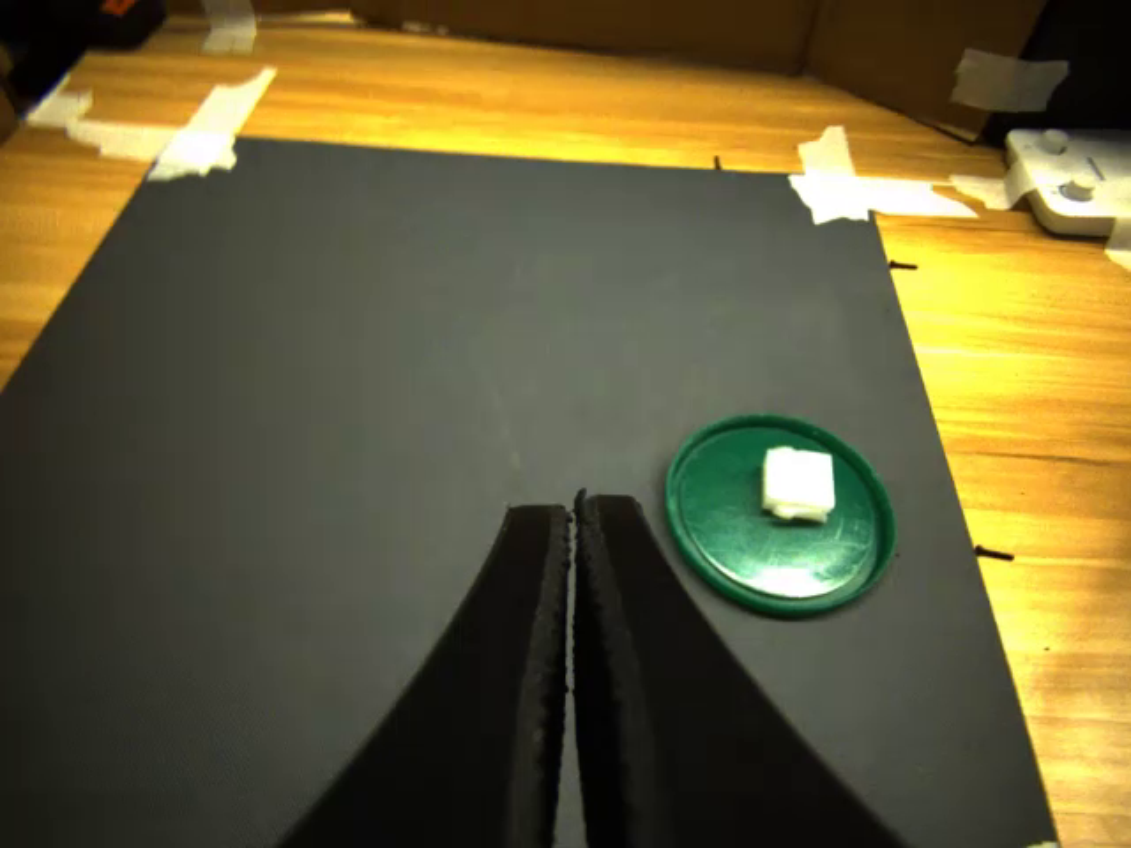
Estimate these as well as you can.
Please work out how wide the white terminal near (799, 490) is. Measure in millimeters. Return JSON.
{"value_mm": 22}
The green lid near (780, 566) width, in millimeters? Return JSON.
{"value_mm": 72}
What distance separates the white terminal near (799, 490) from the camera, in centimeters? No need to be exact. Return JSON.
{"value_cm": 34}
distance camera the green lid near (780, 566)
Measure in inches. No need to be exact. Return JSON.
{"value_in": 13}
